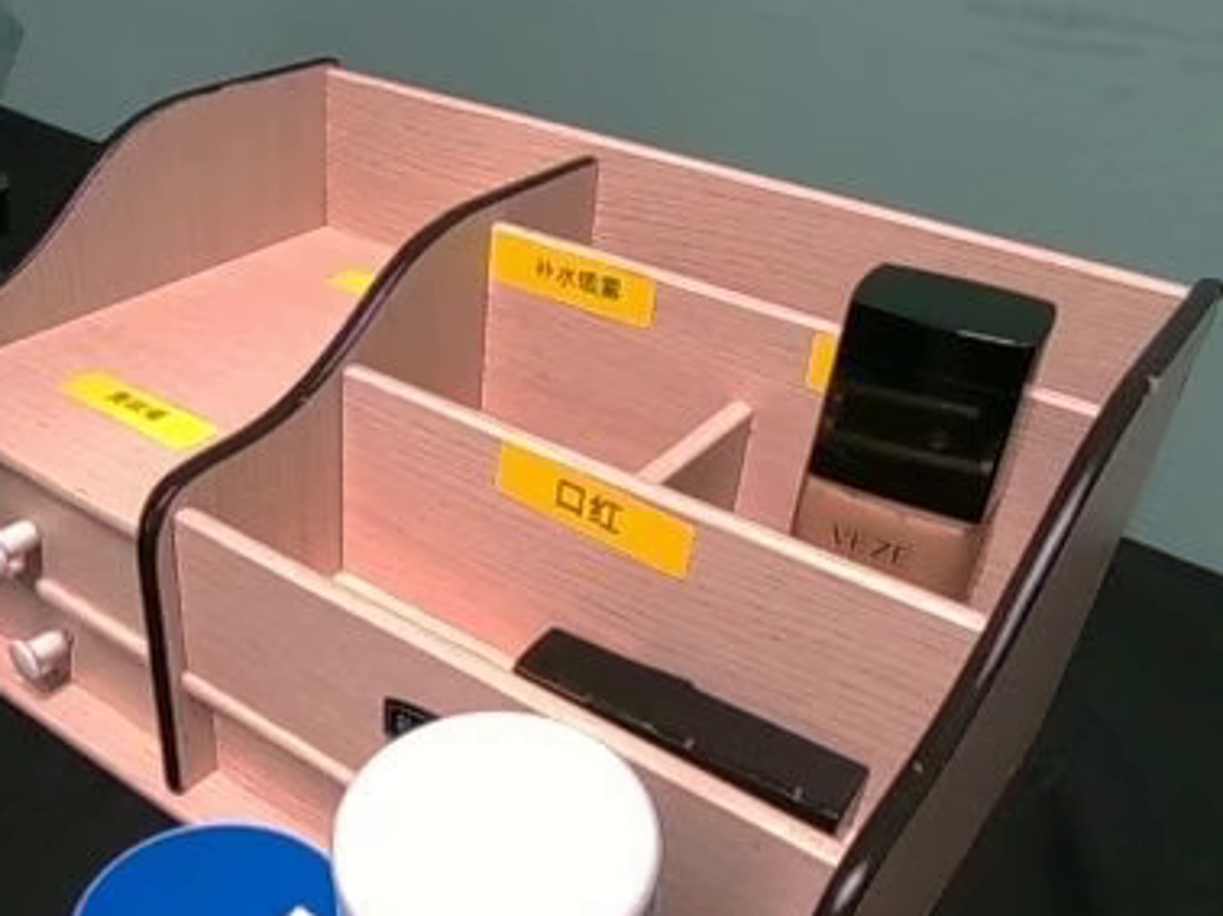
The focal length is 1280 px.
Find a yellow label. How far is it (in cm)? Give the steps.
Position in the image: (596, 506)
Opposite edges: (500, 461), (691, 557)
Span in pixels = √((691 - 500)² + (557 - 461)²) = 214 px
Physical span ≈ 4.9 cm
Distance from the camera = focal length · physical span / span in pixels = 1280 · 4.9 / 214 = 29.3 cm
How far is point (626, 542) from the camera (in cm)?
27.6
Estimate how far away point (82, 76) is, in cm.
78.1
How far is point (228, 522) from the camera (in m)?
0.30
